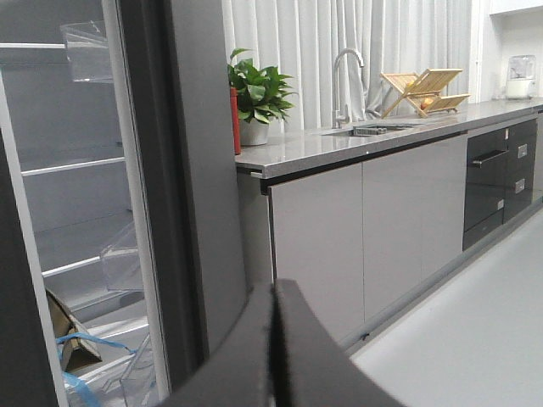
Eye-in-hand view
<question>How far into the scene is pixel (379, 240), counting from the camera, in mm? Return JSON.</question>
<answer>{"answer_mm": 1647}</answer>
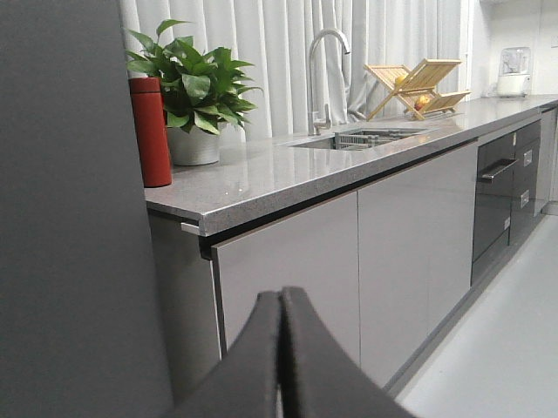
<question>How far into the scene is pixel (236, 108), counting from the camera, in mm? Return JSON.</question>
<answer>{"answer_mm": 1217}</answer>
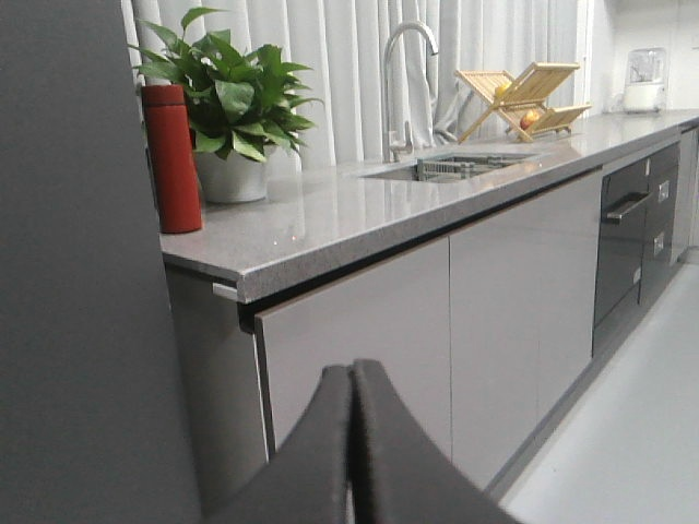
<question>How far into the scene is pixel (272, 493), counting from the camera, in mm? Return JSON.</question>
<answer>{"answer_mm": 68}</answer>
